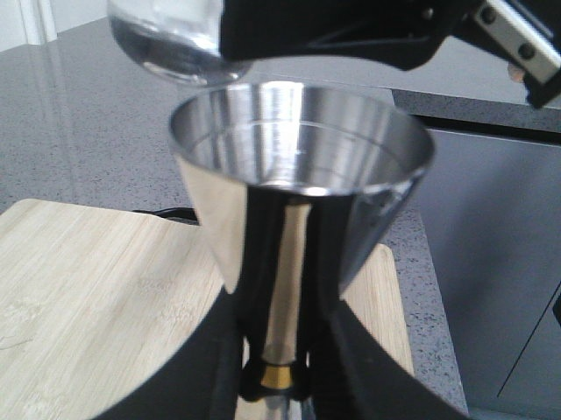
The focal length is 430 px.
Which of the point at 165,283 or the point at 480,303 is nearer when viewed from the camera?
the point at 165,283

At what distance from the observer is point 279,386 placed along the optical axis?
0.089 m

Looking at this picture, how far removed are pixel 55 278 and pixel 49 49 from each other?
2.009 feet

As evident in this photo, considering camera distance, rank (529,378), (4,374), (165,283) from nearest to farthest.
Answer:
(4,374)
(165,283)
(529,378)

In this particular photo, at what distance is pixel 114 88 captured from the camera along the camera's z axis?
605 millimetres

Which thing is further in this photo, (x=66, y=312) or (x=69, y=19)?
(x=69, y=19)

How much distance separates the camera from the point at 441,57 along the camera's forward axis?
932mm

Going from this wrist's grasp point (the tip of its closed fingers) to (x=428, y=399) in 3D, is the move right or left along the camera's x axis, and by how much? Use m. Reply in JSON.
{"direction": "right", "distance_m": 0.022}

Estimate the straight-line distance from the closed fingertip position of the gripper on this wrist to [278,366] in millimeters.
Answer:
29

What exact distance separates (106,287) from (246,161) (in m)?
0.187

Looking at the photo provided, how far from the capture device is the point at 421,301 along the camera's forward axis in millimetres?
297

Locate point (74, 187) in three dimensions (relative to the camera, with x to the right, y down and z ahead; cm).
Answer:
(-18.1, -0.4, 38.3)

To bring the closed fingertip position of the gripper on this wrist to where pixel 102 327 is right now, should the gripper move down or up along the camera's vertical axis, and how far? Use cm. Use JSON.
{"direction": "down", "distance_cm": 4.0}

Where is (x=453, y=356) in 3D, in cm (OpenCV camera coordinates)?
(10.2, 9.7, 25.9)

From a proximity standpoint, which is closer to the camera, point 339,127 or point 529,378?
point 339,127

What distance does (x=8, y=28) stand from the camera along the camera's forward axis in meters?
0.714

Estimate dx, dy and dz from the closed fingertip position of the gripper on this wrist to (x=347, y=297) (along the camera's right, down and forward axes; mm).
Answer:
(41, 32, 151)

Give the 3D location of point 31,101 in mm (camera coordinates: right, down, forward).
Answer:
(-309, -112, 541)

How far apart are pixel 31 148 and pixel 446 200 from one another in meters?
0.671

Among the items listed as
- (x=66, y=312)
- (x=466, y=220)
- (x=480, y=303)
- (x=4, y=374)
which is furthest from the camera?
(x=480, y=303)

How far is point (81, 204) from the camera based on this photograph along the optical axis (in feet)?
1.191

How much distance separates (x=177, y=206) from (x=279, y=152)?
10.72 inches

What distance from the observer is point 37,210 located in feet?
1.042

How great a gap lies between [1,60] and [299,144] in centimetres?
72.3

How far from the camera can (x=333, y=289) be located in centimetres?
7.9

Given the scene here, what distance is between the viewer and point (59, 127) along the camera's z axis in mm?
486
